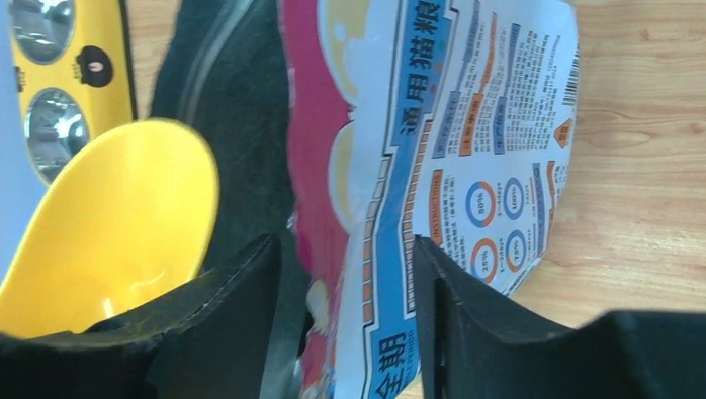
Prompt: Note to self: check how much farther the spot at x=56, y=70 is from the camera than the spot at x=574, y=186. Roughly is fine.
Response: 0.20 metres

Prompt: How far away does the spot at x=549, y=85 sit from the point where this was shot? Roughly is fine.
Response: 0.26 metres

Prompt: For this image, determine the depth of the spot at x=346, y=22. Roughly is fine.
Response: 0.14 metres

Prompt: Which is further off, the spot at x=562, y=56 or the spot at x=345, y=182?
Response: the spot at x=562, y=56

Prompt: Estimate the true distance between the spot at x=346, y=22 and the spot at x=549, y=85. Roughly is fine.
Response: 0.17 metres

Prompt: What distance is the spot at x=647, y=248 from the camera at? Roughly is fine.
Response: 0.36 metres

